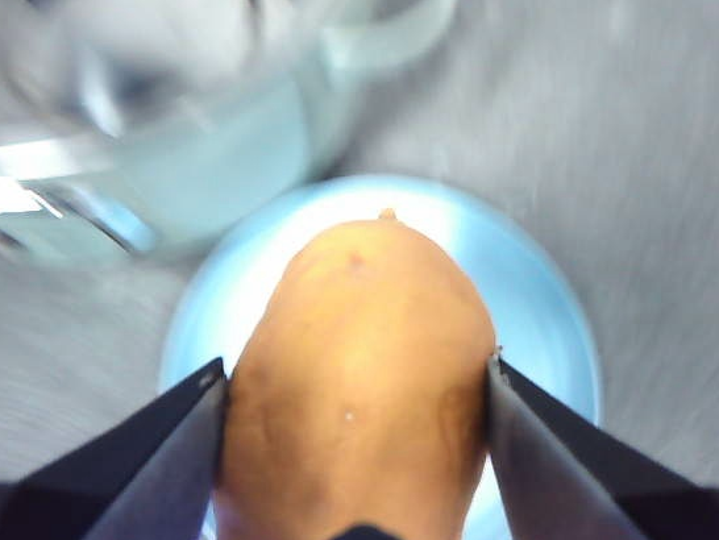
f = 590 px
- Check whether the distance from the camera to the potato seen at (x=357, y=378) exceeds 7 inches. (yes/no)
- no
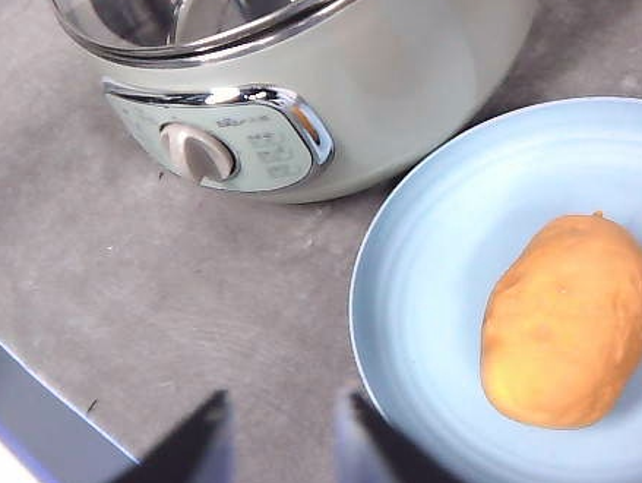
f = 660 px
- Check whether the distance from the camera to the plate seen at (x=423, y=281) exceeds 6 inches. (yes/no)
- yes
